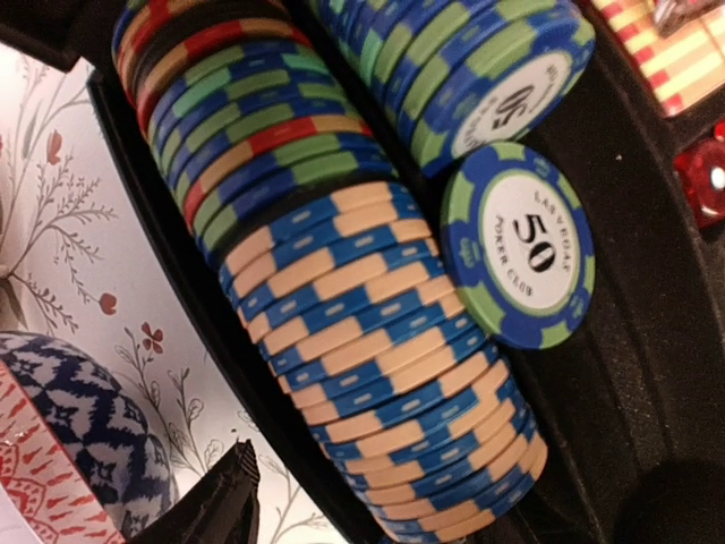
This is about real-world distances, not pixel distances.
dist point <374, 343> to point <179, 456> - 5 inches
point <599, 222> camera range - 3 inches
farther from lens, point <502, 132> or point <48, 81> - point <48, 81>
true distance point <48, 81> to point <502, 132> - 7 inches
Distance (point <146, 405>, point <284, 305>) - 5 inches
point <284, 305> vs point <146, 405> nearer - point <284, 305>
